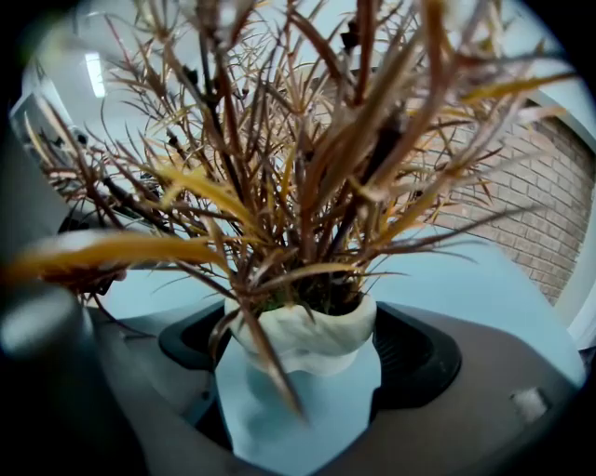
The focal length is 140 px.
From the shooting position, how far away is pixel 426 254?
24.1 cm

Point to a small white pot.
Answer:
(303, 336)
